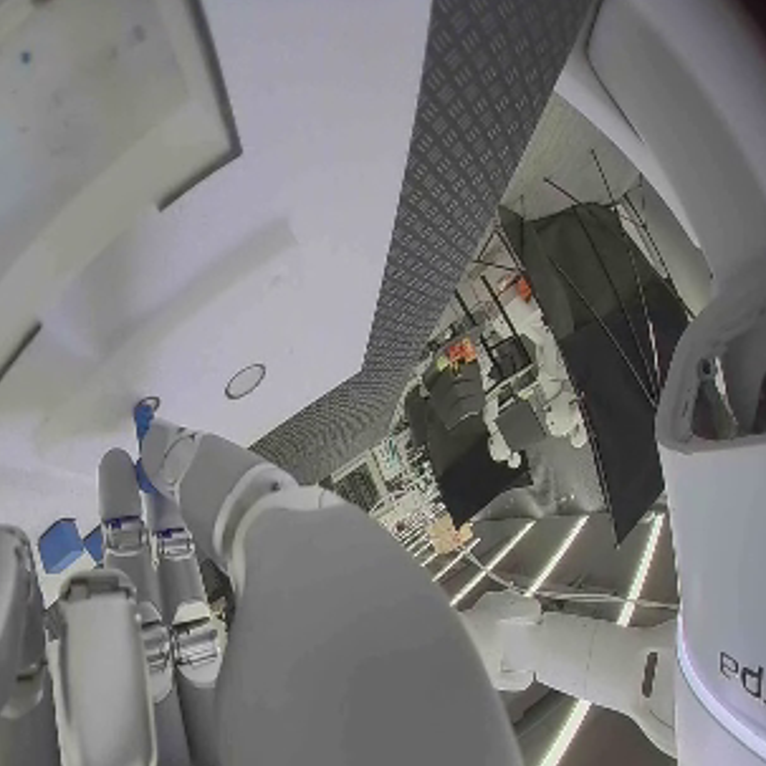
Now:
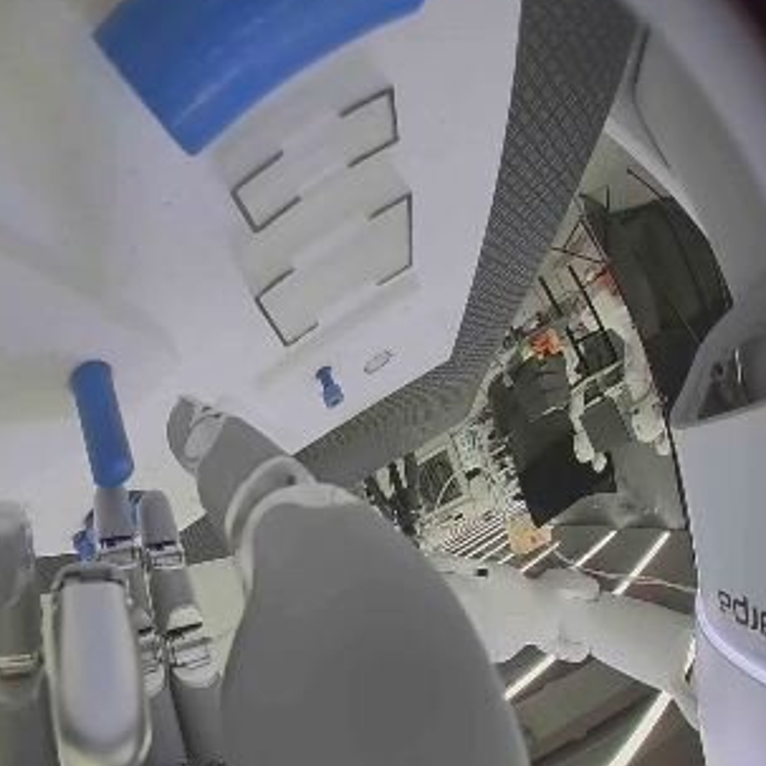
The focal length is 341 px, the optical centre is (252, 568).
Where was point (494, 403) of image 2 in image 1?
[411, 414]
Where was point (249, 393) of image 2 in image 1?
[34, 463]
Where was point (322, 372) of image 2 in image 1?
[147, 413]
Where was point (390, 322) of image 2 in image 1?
[257, 317]
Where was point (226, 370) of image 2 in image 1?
out of view
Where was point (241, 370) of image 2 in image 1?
out of view
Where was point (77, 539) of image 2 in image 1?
out of view
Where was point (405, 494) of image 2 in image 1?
hidden
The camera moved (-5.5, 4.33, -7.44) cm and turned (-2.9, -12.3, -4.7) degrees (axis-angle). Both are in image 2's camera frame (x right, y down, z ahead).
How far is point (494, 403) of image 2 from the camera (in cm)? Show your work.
Same point in image 1: (411, 414)
Lens distortion: too large to triangulate
Depth by eye ≈ 154.4 cm
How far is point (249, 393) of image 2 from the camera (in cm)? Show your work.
Same point in image 1: (34, 463)
Lens distortion: too large to triangulate
Depth by eye ≈ 20.5 cm
